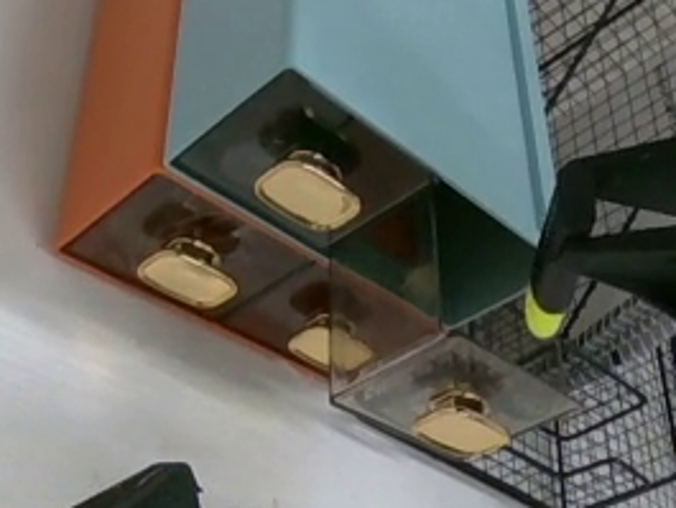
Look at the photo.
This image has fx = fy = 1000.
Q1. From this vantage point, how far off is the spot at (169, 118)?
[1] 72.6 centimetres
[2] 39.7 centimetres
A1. 2

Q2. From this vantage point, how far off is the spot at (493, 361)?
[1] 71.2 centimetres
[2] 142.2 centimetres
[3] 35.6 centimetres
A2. 3

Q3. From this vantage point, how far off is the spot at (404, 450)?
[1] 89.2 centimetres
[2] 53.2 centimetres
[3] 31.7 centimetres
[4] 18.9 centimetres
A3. 2

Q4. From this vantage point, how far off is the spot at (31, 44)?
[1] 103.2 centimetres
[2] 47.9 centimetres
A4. 2

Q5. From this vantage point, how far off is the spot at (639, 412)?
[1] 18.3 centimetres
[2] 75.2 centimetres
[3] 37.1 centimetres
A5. 2

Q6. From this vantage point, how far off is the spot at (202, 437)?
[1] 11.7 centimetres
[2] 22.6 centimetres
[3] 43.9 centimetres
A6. 3

